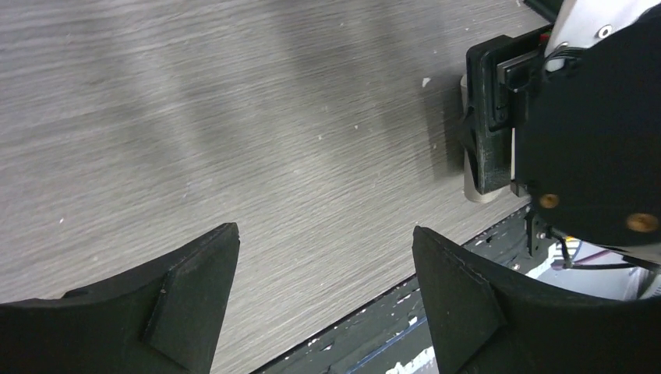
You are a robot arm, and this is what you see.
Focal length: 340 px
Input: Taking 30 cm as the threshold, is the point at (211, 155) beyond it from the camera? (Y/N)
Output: N.
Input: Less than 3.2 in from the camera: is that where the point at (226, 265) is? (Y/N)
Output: N.
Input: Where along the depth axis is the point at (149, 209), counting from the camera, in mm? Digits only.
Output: 217
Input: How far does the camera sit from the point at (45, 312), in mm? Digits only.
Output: 48
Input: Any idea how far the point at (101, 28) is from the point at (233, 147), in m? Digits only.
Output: 0.098
